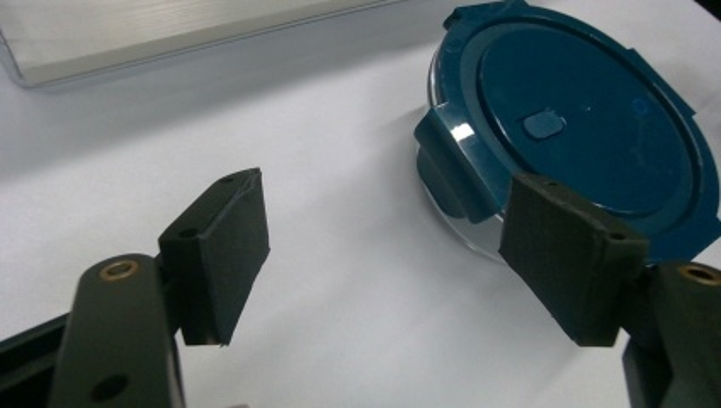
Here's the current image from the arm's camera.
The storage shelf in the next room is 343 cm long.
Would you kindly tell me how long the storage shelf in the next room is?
The storage shelf in the next room is 343 cm long.
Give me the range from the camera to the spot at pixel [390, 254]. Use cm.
Approximately 18.9 cm.
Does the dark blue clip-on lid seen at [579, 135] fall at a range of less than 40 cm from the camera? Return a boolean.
True
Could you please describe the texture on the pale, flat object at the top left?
Fine, faint parallel streaks
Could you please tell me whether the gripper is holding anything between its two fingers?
No, there is nothing held between the gripper's fingers.
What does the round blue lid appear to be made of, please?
The round blue lid appears to be made of plastic.
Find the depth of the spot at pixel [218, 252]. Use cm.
Approximately 7.9 cm.
